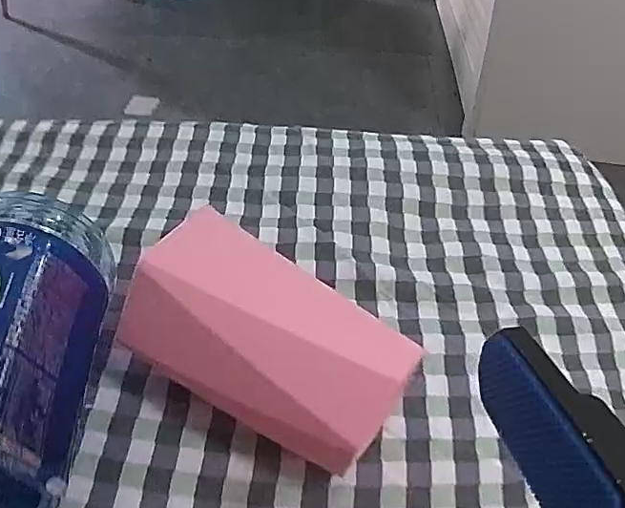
Going by depth from the camera, is pixel x=120, y=113 the nearer one relative to pixel x=38, y=483? (yes/no)

No.

How far into the scene is pixel x=312, y=418, counting from the camera, in m? Number only.

0.182

I'd like the distance from the camera to pixel x=71, y=490. I need it in m. Number only.

0.194

I'm wondering how far pixel x=514, y=267 is from pixel x=38, y=483. I need it in m. Number only.

0.234

Is pixel x=256, y=110 less than 0.86 meters away from where the picture was taken? (yes/no)

No.

